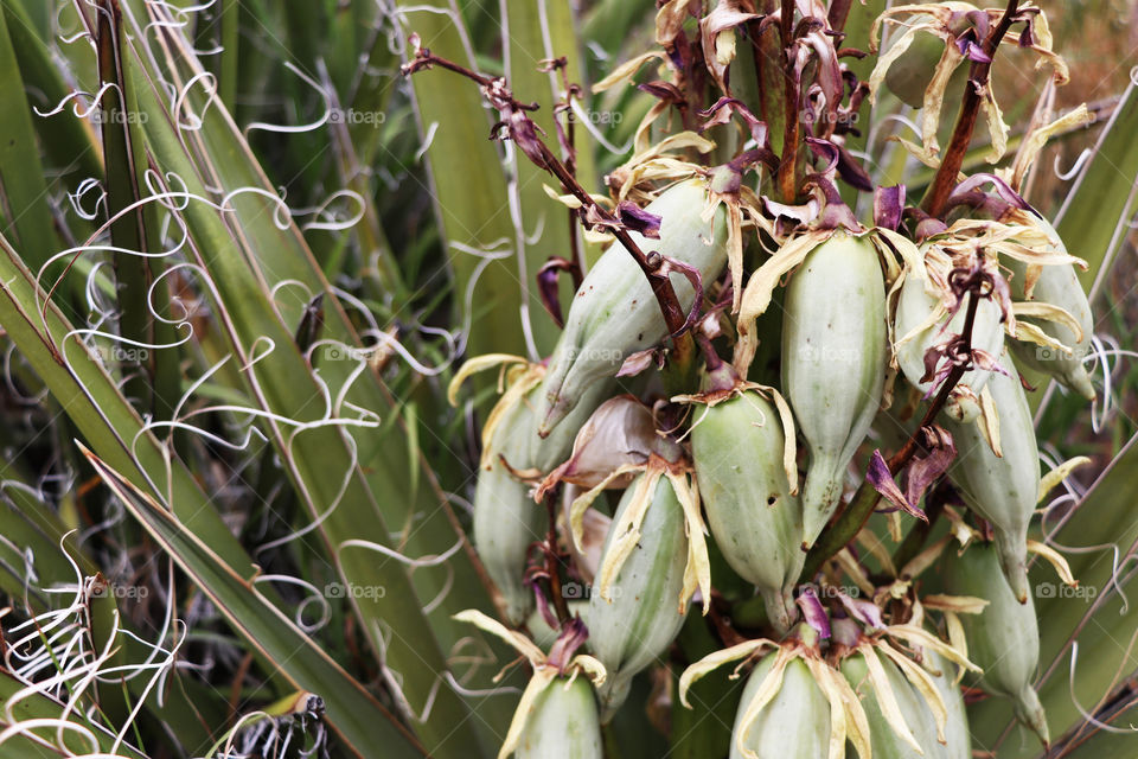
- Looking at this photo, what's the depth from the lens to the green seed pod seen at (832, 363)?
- 49.5 cm
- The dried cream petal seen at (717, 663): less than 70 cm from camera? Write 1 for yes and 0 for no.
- 1
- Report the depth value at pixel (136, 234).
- 62.4 cm
